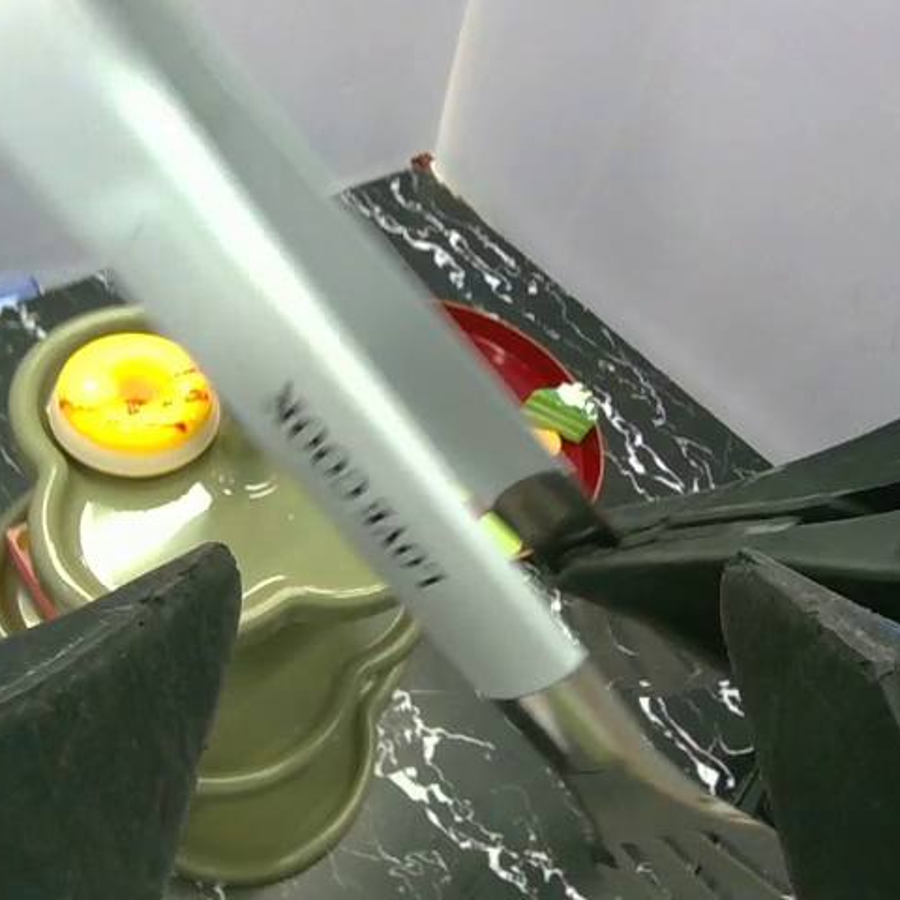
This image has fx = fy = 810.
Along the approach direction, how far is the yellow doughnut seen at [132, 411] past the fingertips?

14.7 centimeters

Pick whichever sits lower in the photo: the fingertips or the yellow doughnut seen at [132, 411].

The fingertips

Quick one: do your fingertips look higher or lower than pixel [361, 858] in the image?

Higher

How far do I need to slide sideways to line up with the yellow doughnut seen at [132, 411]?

Left 14.6 centimeters

